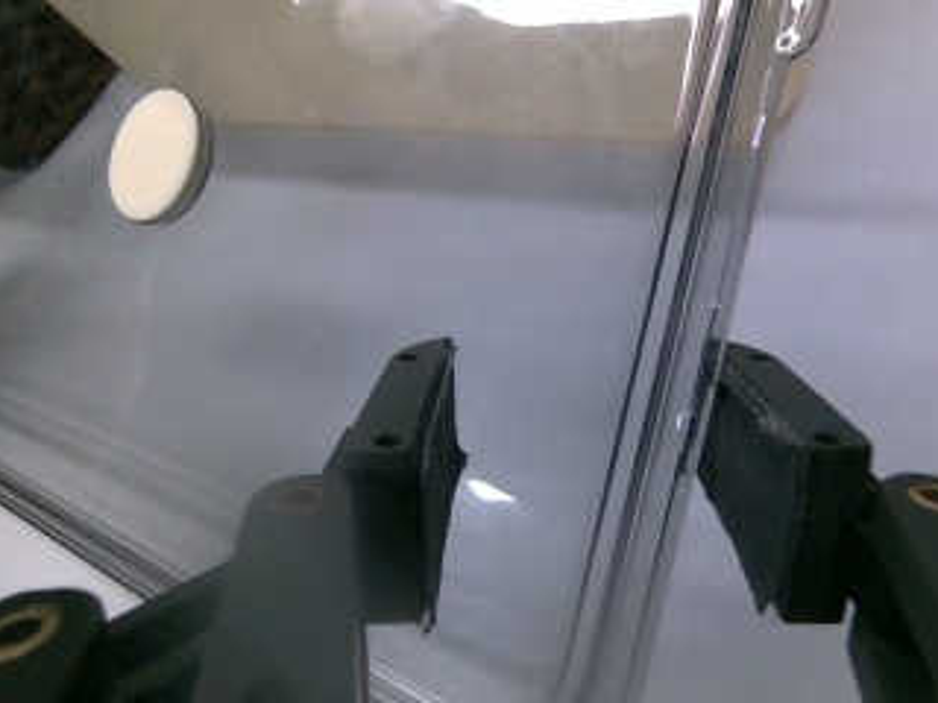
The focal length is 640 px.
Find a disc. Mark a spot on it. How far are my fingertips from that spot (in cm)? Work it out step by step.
Where the fingertips would meet: at (570, 399), depth ~ 11.2 cm
Disc: at (159, 156), depth ~ 26.0 cm
Ahead = object depth - fingertip depth = 26.0 - 11.2 = 14.8 cm
Right of the fingertips ~ -15.7 cm
Down from the fingertips ~ -8.9 cm
Total distance = sqrt(ahead**2 + right**2 + down**2) = sqrt(14.8**2 + (-15.7)**2 + (-8.9)**2) = 23.3 cm
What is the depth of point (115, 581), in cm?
18.4
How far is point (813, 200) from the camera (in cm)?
17.4
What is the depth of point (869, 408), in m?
0.143
